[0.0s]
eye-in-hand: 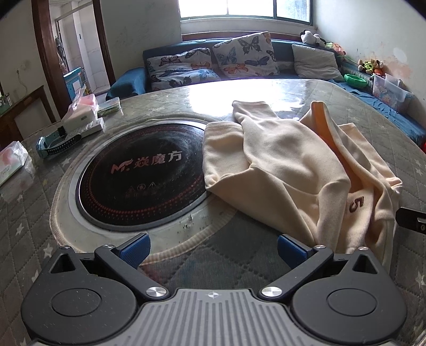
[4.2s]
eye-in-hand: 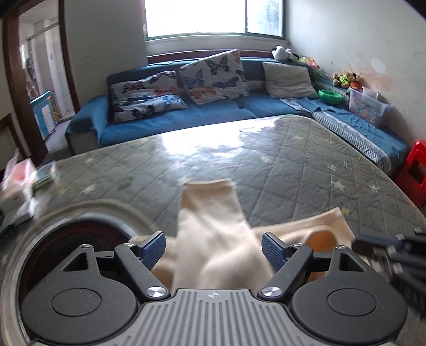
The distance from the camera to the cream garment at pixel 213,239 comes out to 215 mm.
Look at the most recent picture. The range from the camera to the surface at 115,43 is 1319 mm.
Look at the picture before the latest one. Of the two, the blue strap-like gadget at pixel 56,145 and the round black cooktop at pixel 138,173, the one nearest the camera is the round black cooktop.
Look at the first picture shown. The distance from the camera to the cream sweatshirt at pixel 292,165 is 211 mm.
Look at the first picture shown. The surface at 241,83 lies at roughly 512 mm from the camera.
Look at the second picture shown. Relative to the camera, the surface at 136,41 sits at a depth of 1384 mm.
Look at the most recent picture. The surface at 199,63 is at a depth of 1540 mm.
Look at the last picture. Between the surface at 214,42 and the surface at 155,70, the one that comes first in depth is the surface at 155,70.
